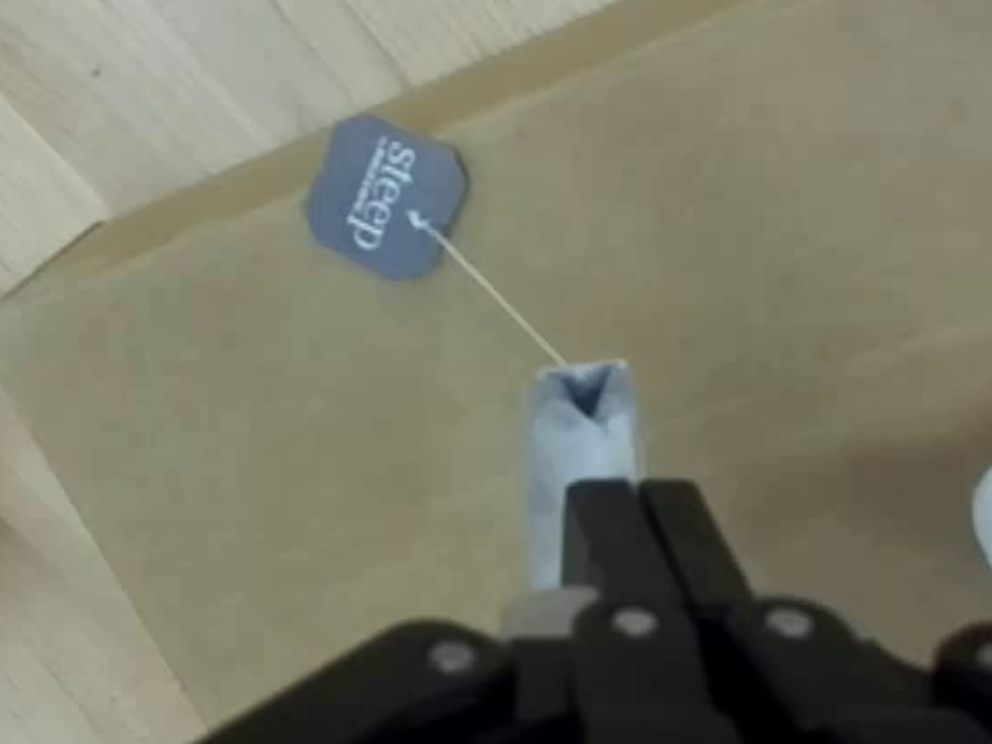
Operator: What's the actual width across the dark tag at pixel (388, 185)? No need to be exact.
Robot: 3 centimetres
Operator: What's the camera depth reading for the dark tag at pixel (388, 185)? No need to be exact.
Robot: 25 centimetres
